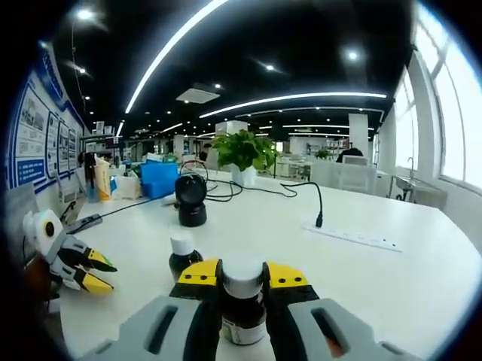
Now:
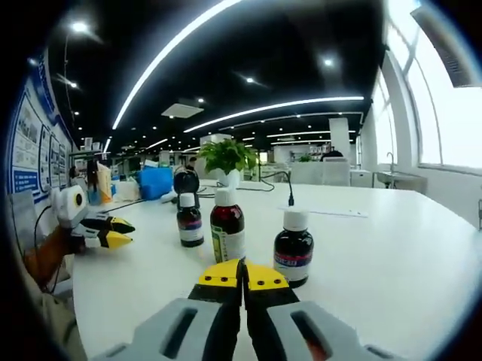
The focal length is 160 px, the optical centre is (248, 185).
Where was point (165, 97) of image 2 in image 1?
[179, 82]
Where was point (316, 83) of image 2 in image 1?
[338, 76]
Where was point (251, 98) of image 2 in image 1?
[269, 87]
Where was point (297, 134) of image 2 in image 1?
[314, 127]
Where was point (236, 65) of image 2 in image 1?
[254, 51]
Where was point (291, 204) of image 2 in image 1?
[318, 225]
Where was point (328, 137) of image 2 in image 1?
[346, 132]
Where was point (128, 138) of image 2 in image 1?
[142, 122]
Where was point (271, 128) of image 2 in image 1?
[289, 118]
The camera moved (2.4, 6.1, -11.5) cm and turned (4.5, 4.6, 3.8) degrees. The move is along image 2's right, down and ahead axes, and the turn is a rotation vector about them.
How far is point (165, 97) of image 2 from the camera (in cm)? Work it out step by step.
Match in image 1: (179, 82)
Lens distortion: too large to triangulate
Estimated depth ≈ 323.9 cm
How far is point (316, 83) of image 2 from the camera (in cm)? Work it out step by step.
Match in image 1: (338, 76)
Lens distortion: too large to triangulate
Estimated depth ≈ 285.2 cm
